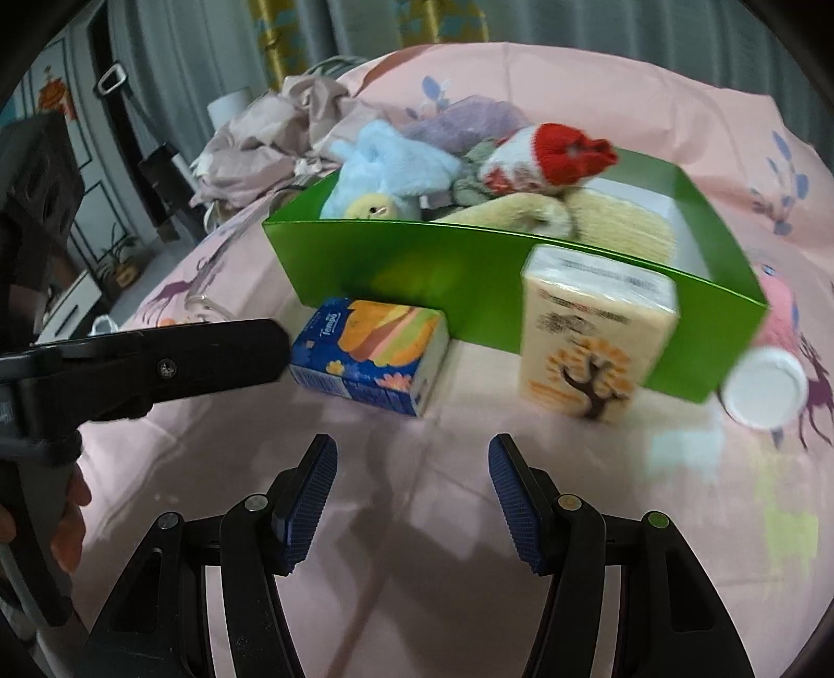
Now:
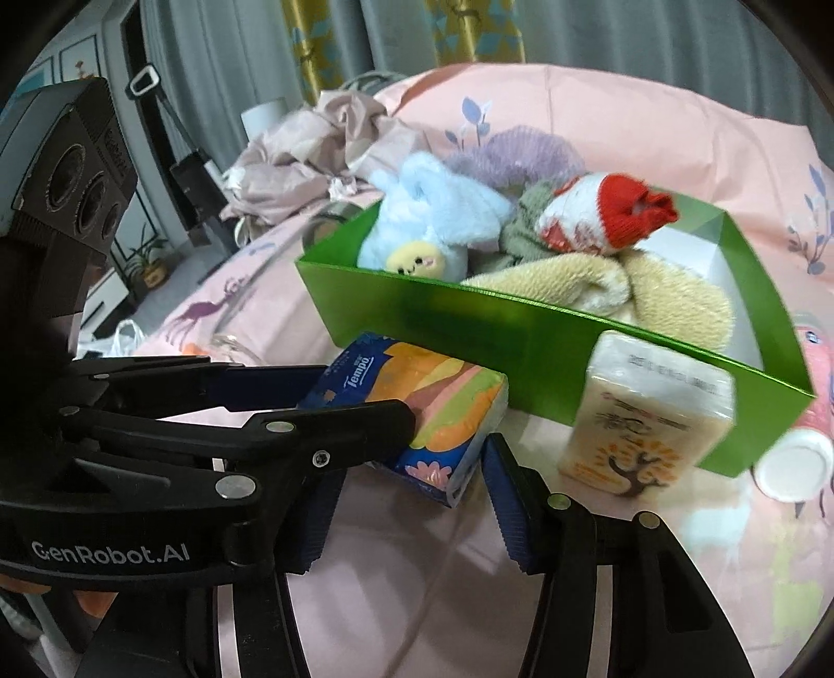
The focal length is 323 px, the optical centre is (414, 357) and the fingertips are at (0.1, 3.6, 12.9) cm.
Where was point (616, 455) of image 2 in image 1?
[567, 364]
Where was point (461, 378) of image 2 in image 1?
[409, 316]
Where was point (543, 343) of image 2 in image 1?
[483, 270]
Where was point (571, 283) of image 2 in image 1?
[514, 219]
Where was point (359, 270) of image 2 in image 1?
[320, 221]
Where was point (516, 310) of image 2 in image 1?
[457, 239]
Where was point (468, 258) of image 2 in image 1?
[422, 211]
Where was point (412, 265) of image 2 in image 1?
[367, 214]
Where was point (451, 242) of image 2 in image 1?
[402, 193]
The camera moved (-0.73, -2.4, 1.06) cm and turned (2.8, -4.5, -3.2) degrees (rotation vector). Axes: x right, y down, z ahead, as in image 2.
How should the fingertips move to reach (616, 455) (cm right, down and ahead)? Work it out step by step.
Same point in image 1: (567, 364)
Lens distortion: too large to triangulate
Depth by eye ≈ 9.6 cm
Right of the camera ≈ 7.3 cm
Down from the camera ≈ 3.6 cm
Offset = (right, down, depth) − fingertips = (7.3, 3.6, 9.6) − (0.1, 3.6, 12.9) = (7.2, 0.0, -3.3) cm
Between the fingers? no
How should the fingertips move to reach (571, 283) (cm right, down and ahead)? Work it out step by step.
Same point in image 1: (514, 219)
Lens distortion: too large to triangulate
Depth by eye ≈ 12.8 cm
Right of the camera ≈ 7.0 cm
Down from the camera ≈ -3.2 cm
Offset = (right, down, depth) − fingertips = (7.0, -3.2, 12.8) − (0.1, 3.6, 12.9) = (6.9, -6.8, -0.1) cm
Between the fingers? no
